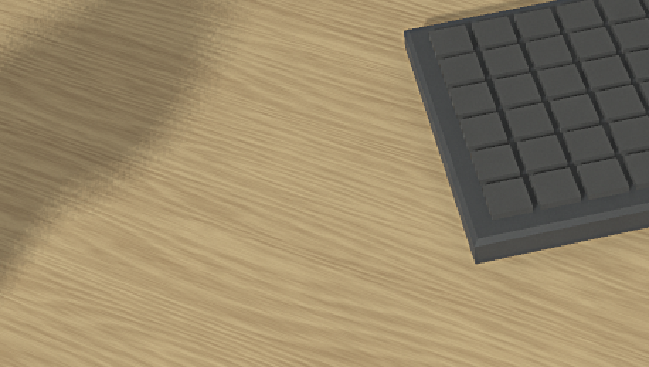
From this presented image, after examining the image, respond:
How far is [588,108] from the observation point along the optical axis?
0.58m

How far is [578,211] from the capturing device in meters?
0.55

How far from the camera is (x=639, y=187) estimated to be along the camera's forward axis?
0.55m

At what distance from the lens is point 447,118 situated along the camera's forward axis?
593 millimetres

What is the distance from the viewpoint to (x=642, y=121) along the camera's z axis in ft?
1.88

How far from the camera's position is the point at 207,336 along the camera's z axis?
0.55m

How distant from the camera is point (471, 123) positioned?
584 mm
